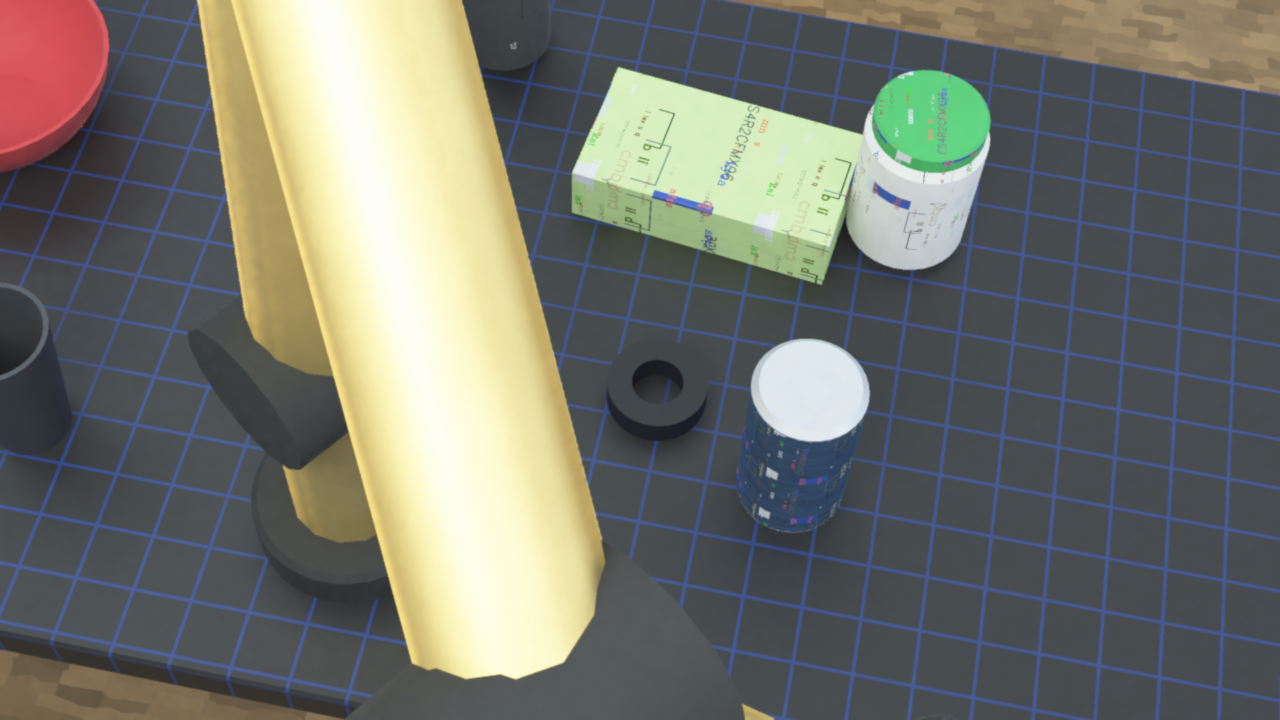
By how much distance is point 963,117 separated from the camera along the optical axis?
3.765 feet

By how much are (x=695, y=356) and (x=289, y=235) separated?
42.4 centimetres

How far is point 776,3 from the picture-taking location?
7.214 ft

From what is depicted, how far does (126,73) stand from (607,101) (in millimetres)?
339

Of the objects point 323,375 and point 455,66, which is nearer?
point 455,66

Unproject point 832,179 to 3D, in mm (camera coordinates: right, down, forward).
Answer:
(124, -116, 1213)

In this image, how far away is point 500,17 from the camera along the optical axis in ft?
4.12

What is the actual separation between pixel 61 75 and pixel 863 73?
55.3cm

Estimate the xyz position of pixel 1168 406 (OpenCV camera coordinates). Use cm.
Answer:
(33.3, 2.9, 118.5)

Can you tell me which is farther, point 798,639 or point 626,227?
point 626,227

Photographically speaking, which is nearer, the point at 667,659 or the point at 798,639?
the point at 667,659

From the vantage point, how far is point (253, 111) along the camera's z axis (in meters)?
0.71

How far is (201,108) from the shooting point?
128.3 cm

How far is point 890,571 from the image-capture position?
1.12m

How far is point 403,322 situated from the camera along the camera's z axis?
556 mm

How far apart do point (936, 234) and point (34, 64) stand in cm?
62.4

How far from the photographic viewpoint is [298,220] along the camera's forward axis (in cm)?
57.1
